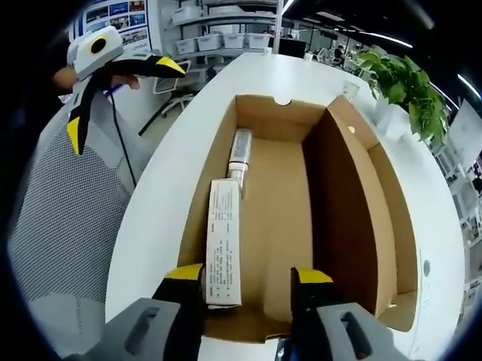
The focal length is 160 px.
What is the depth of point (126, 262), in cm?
15.9
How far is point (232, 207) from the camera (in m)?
0.140
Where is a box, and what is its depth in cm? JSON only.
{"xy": [223, 282], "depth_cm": 10.3}
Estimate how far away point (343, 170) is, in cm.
16.6
